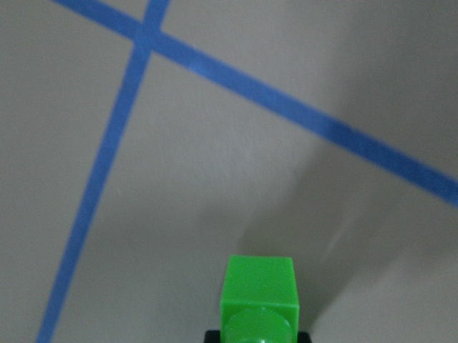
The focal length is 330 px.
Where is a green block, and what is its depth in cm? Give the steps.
Position in the image: (260, 300)
Endpoints: (221, 299), (298, 299)
Apparent span = 298 - 221 = 77 px
Physical span ≈ 3.1 cm
Distance from the camera = focal length × physical span / apparent span = 330 × 3.1 / 77 = 13.3 cm
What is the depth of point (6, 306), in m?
0.218
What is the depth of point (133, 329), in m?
0.203
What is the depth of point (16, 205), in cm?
20.1
